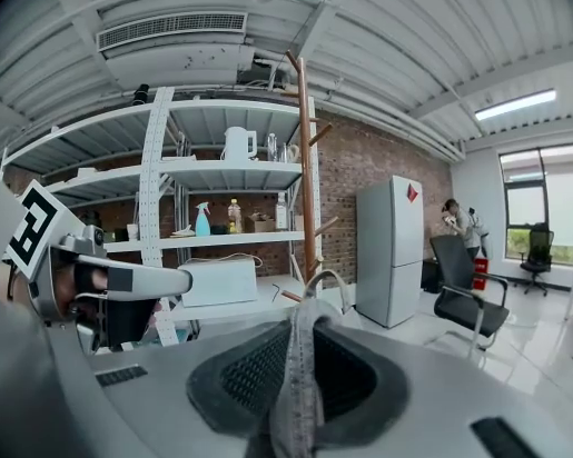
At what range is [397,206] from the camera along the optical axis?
4.356 feet

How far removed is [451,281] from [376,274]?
73.1 cm

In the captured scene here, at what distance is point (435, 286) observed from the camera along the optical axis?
188.1 centimetres

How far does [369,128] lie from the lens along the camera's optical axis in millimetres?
2043

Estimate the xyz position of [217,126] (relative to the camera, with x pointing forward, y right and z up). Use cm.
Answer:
(116.2, -53.6, 79.4)

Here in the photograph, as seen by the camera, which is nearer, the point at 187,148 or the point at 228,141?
the point at 228,141

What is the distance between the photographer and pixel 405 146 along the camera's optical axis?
2243 mm

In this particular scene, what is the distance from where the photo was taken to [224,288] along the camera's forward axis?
92.0 centimetres

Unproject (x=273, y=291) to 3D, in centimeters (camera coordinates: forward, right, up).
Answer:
(113.0, -9.8, -44.0)

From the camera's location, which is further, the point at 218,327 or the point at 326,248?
the point at 326,248

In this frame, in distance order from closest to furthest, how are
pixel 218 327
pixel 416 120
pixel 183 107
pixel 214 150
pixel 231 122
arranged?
pixel 183 107 < pixel 231 122 < pixel 218 327 < pixel 214 150 < pixel 416 120

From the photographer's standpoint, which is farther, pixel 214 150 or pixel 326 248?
pixel 326 248

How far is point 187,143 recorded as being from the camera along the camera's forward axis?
1.369m

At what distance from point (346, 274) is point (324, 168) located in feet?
4.107

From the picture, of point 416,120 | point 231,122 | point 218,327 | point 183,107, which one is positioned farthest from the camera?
point 416,120

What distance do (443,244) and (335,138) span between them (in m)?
1.631

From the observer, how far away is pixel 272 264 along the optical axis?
160.8cm

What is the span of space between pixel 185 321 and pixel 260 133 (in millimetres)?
1795

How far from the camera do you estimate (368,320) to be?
156.2cm

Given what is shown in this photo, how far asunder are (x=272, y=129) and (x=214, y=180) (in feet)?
1.993

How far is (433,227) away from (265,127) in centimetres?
308.8

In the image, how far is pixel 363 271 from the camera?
5.625 feet

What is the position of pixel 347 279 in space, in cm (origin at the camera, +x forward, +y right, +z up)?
(185.1, 72.3, -59.8)
